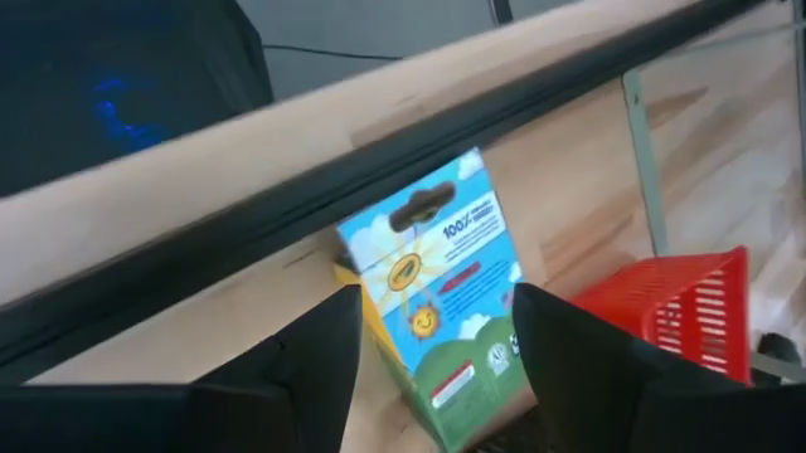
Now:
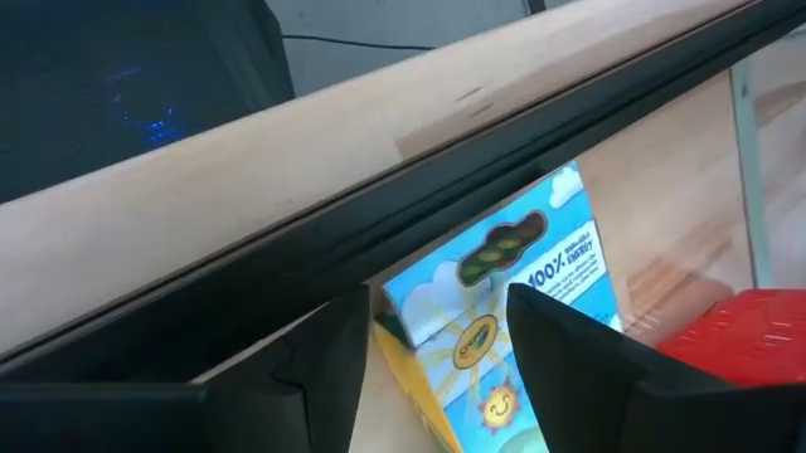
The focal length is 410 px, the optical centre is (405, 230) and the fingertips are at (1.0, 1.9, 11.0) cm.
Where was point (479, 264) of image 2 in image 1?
[405, 217]
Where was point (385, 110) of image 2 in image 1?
[342, 113]
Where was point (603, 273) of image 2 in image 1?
[504, 230]
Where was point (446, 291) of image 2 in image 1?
[381, 234]
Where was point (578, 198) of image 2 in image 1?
[480, 174]
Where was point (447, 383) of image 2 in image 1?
[384, 299]
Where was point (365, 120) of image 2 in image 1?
[327, 120]
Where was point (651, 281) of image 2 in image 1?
[563, 248]
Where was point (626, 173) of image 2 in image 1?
[535, 162]
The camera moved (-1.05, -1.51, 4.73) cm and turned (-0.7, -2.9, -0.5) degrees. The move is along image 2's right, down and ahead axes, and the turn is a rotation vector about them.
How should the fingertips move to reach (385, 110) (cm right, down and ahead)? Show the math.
Match in image 1: (342, 113)
Lens distortion: small
With the camera's turn undone = (342, 113) rotated by (0.7, 2.9, 0.5) degrees = (364, 108)
Parallax in x = 364 − 385 = -21 px
Pixels from centre = 364 − 405 = -41 px
Depth = (focal length × move right − pixels from centre × move ahead) ÷ parallax = (410 × (-1.05) − (-41) × 4.73) ÷ (-21) = (-430.5 − (-193.93)) ÷ (-21) = -236.57 ÷ (-21) = 11.3 cm
Right of the camera = (x − centre x) × depth ÷ focal length = (385 − 405) × 11.3 ÷ 410 = -0.6 cm
Down from the camera = (y − centre y) × depth ÷ focal length = (110 − 230) × 11.3 ÷ 410 = -3.3 cm
Offset = (right, down, depth) − fingertips = (-0.6, -3.3, 11.3) − (1.0, 1.9, 11.0) = (-1.6, -5.2, 0.3) cm
Between the fingers? no
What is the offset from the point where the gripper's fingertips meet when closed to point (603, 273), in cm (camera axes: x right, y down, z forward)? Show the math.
Match in image 1: (504, 230)
Lens distortion: small
With the camera's turn undone = (504, 230) rotated by (0.7, 2.9, 0.5) degrees = (526, 226)
Parallax in x = 526 − 603 = -77 px
Pixels from centre = 526 − 405 = 121 px
Depth = (focal length × move right − pixels from centre × move ahead) ÷ parallax = (410 × (-1.05) − 121 × 4.73) ÷ (-77) = (-430.5 − 572.33) ÷ (-77) = -1002.83 ÷ (-77) = 13.0 cm
Right of the camera = (x − centre x) × depth ÷ focal length = (603 − 405) × 13.0 ÷ 410 = 6.3 cm
Down from the camera = (y − centre y) × depth ÷ focal length = (273 − 230) × 13.0 ÷ 410 = 1.4 cm
Offset = (right, down, depth) − fingertips = (6.3, 1.4, 13.0) − (1.0, 1.9, 11.0) = (5.3, -0.5, 2.0) cm
Between the fingers? no
